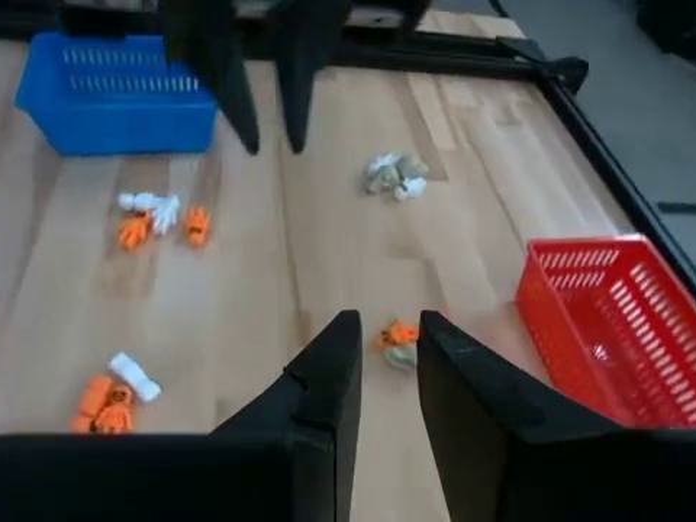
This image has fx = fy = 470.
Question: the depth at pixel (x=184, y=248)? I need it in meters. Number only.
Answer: 0.367

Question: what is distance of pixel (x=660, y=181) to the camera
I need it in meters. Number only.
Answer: 2.027

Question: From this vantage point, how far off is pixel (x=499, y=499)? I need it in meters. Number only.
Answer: 0.065

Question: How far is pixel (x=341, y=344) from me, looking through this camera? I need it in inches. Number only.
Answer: 3.4

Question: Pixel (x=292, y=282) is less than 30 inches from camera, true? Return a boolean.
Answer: True

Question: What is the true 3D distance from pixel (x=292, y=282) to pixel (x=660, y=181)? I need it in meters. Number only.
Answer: 2.205

